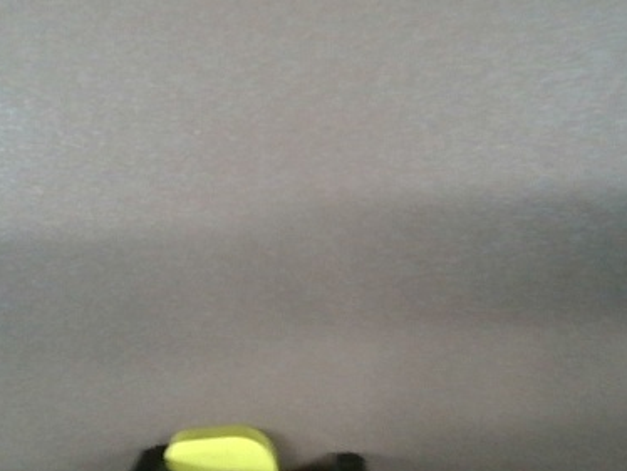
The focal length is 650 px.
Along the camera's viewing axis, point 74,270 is 149 mm out.
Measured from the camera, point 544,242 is 149 mm away.
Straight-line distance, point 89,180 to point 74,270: 21 mm.
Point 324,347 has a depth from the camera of 150 mm.
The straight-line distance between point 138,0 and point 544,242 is 106 mm.
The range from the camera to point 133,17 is 146 mm.
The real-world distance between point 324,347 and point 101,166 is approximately 66 mm.
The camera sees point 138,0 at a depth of 145 mm.
